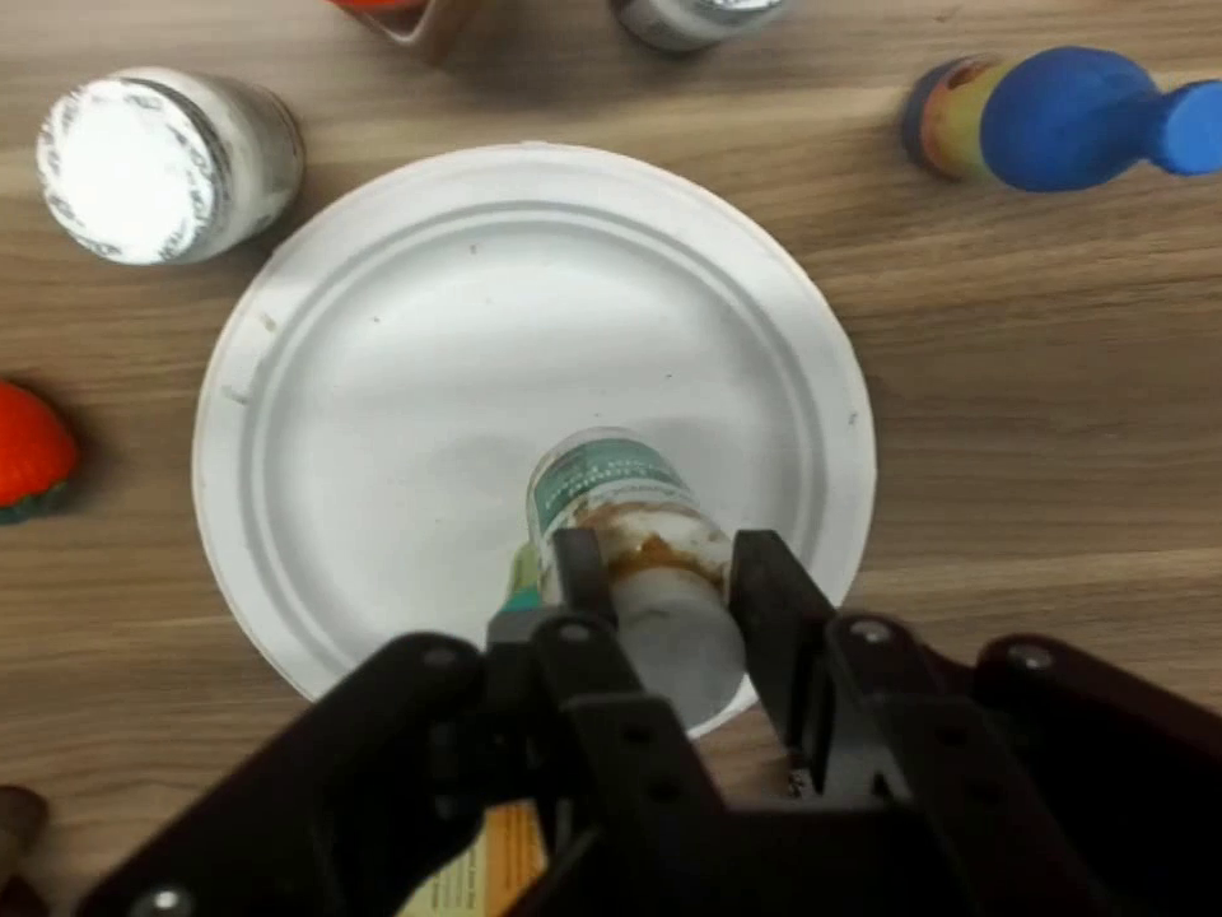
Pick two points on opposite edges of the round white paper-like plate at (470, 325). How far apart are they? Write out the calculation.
True size ≈ 20.8 cm
Edges: (190, 461), (848, 339)
Size in the image = √((848 - 190)² + (461 - 339)²) = 669 px
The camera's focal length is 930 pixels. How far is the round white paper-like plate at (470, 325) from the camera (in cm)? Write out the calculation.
Depth = focal length × true size / size in the image = 930 × 20.8 / 669 = 28.9 cm
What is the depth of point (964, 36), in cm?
27.0
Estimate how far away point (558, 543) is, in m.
0.156
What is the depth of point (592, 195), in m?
0.268
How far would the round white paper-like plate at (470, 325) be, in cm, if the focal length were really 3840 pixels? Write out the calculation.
Depth = focal length × true size / size in the image = 3840 × 20.8 / 669 = 119.4 cm
